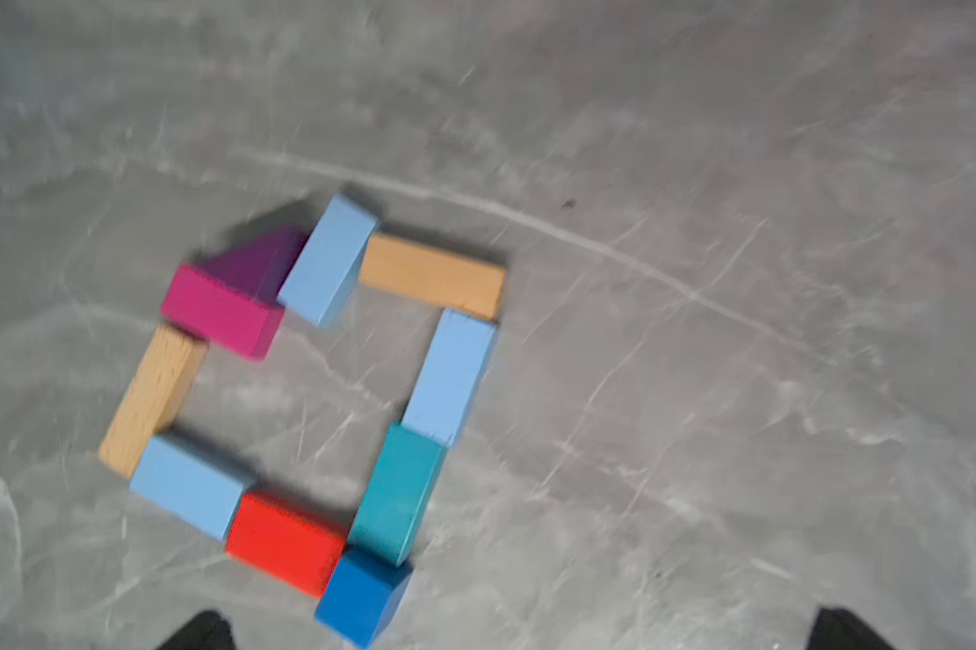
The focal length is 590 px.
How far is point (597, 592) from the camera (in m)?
0.29
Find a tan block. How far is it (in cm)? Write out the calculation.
Location: (166, 373)
Opposite edges: (118, 472), (185, 334)
Size in pixels = √((185 − 118)² + (472 − 334)²) = 153 px
Actual size ≈ 8.0 cm
Depth = focal length × actual size ÷ size in pixels = 590 × 8.0 ÷ 153 = 30.8 cm
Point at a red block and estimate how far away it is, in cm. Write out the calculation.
Location: (283, 542)
Opposite edges: (235, 517), (334, 567)
Size in pixels = √((334 − 235)² + (567 − 517)²) = 111 px
Actual size ≈ 5.8 cm
Depth = focal length × actual size ÷ size in pixels = 590 × 5.8 ÷ 111 = 30.8 cm
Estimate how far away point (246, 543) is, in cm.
30.4
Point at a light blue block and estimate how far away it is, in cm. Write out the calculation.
Location: (195, 487)
Opposite edges: (141, 457), (235, 508)
Size in pixels = √((235 − 141)² + (508 − 457)²) = 107 px
Actual size ≈ 6.0 cm
Depth = focal length × actual size ÷ size in pixels = 590 × 6.0 ÷ 107 = 33.1 cm
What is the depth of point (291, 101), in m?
0.35
